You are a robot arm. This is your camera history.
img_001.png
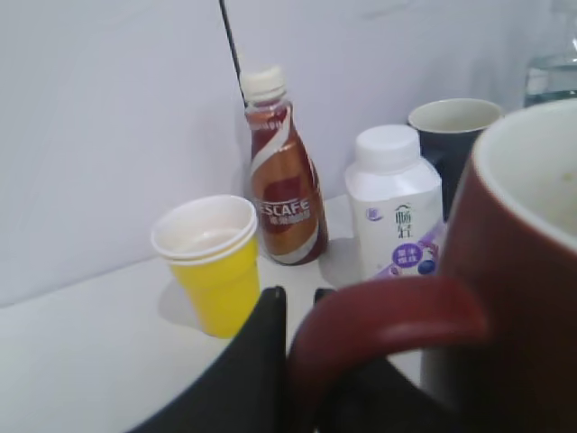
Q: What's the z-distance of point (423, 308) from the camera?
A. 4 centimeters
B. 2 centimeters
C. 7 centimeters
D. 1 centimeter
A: C
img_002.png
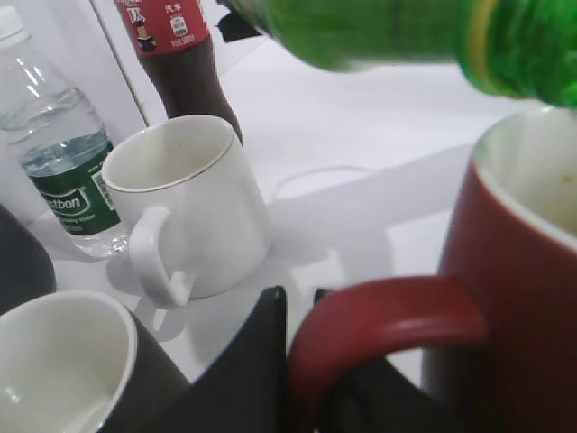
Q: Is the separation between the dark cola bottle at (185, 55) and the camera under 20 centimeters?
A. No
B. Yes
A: A
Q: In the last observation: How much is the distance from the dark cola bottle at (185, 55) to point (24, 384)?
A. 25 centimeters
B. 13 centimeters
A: A
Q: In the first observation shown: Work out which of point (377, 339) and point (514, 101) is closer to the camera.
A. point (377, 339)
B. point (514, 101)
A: A
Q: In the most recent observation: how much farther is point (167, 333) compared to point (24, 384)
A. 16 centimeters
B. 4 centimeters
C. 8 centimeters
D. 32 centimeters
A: C
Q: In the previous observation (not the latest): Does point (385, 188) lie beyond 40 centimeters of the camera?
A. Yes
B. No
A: B
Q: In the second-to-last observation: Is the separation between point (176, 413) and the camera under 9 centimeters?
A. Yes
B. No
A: A
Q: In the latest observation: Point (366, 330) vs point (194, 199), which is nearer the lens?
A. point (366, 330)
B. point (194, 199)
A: A
